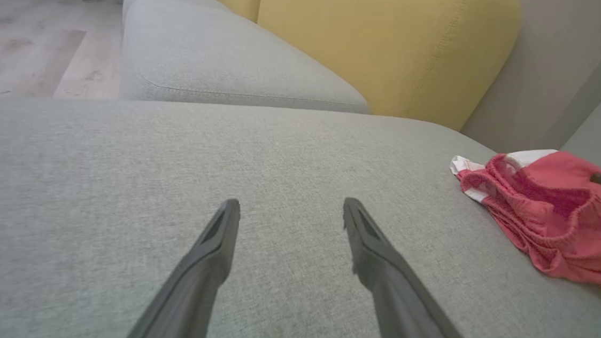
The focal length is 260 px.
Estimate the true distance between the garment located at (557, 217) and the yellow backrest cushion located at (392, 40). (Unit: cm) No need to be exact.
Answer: 60 cm
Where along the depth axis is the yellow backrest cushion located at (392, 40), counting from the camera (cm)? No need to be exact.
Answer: 69 cm
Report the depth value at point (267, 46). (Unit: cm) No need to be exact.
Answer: 76 cm
